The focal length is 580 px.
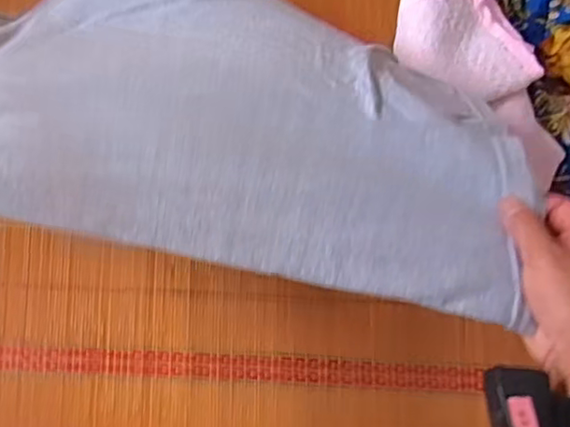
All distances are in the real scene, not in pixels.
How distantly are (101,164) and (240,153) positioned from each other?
104 mm

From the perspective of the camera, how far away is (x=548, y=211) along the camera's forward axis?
1.535 feet

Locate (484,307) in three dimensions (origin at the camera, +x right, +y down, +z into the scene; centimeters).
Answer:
(13.2, 6.5, 42.8)

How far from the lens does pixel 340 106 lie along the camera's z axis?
0.50m

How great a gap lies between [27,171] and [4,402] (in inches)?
12.37

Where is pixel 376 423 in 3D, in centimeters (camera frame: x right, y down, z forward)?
(9.4, 22.9, 65.6)

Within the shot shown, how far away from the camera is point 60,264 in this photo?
0.61 meters

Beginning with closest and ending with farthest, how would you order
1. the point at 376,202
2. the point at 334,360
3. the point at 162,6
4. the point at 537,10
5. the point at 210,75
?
the point at 376,202 < the point at 210,75 < the point at 162,6 < the point at 334,360 < the point at 537,10

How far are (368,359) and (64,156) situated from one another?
16.44 inches

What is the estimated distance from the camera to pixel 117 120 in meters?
0.43

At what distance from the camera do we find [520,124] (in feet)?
2.24

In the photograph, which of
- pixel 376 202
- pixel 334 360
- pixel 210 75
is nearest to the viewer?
pixel 376 202

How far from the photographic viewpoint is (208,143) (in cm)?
43.2

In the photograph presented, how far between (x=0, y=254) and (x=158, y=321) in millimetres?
190

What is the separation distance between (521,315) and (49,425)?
0.46 m

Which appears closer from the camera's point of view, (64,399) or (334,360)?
(64,399)

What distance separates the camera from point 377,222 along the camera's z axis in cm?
43.8

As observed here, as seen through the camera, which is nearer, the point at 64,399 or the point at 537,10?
the point at 64,399

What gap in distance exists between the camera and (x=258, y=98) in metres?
0.48

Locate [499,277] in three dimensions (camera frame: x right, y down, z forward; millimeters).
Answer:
(143, 44, 435)

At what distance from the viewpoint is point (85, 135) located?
1.373 feet

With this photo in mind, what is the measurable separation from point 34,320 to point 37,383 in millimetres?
68

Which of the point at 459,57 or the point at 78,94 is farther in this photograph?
the point at 459,57
